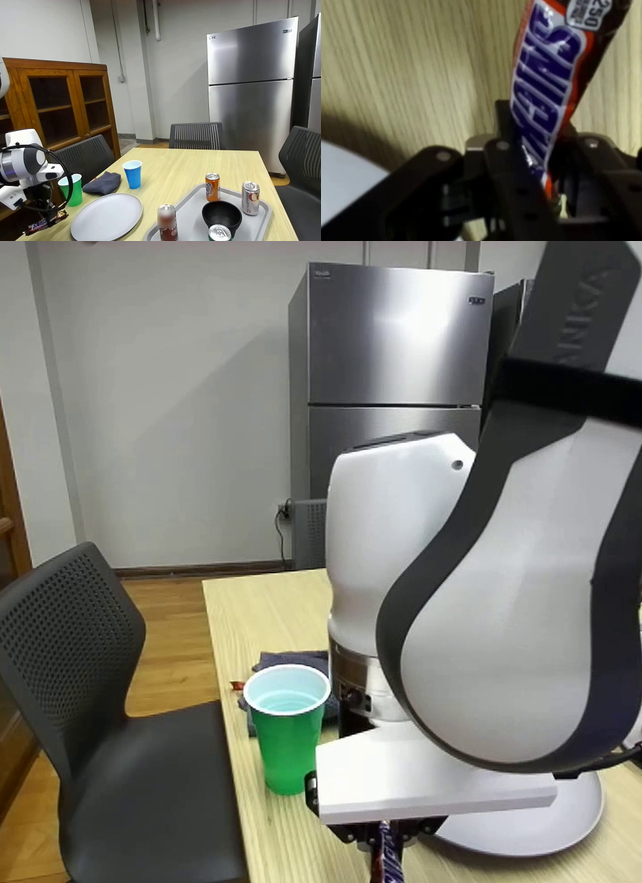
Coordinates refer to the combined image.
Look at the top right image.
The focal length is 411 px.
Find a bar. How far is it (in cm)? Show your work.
Location: (560, 49)
Edges: (518, 42), (596, 68)
Apparent span = sqrt((596 - 518)^2 + (68 - 42)^2) = 82 px
Actual span: about 2.4 cm
Depth = focal length * actual span / apparent span = 411 * 2.4 / 82 = 12.0 cm
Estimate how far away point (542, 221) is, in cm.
8.4
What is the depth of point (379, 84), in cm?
20.0
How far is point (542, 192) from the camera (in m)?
0.094
